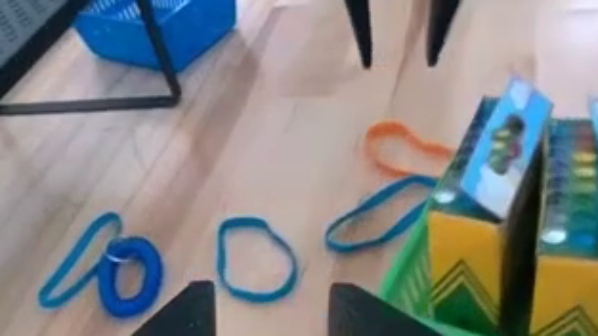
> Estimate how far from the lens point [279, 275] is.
348mm
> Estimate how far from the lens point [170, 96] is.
519mm
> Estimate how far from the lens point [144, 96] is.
536mm
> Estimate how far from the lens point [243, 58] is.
552mm
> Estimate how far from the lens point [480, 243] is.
222mm
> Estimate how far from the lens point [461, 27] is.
514mm
